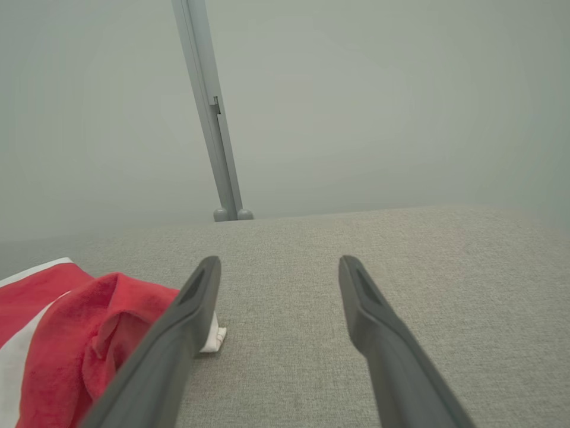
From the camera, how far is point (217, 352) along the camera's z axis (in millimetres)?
219

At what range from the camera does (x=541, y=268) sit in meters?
0.29

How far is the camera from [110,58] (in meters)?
0.61

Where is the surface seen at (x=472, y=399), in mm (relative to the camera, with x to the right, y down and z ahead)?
(120, 118, 178)

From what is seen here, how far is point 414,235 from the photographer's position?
35.6 centimetres

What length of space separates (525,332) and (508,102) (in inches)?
22.22

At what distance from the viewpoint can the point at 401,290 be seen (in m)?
0.27

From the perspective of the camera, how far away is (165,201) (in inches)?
29.62

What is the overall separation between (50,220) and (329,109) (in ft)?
2.62

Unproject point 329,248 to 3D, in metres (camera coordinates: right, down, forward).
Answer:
(0.051, 0.040, 0.340)

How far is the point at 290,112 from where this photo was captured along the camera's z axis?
2.081ft

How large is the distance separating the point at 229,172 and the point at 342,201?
28.2 centimetres

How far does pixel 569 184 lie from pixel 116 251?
0.93m

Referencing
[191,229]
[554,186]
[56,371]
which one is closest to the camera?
[56,371]

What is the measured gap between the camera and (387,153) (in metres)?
0.66

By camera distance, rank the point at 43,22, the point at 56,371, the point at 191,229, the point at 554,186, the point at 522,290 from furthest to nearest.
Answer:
the point at 554,186 → the point at 43,22 → the point at 191,229 → the point at 522,290 → the point at 56,371

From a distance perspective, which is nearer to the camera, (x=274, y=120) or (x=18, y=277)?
(x=18, y=277)

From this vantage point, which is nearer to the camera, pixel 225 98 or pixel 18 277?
pixel 18 277

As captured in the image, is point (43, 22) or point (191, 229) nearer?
point (191, 229)

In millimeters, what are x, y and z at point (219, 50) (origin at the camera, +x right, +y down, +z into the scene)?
(-129, -319, 589)

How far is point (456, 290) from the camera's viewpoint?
26.4 centimetres

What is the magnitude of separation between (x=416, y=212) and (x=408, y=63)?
33.4 cm

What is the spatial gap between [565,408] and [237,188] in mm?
650
